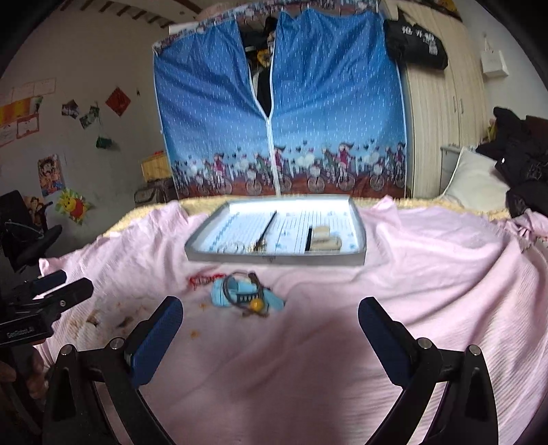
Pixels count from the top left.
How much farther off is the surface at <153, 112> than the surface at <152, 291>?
173.5 cm

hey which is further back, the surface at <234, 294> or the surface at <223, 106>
the surface at <223, 106>

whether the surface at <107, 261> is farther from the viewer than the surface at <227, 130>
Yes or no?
no

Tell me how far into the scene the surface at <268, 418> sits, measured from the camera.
13.0 cm

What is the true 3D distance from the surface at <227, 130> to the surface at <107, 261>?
99.9 cm

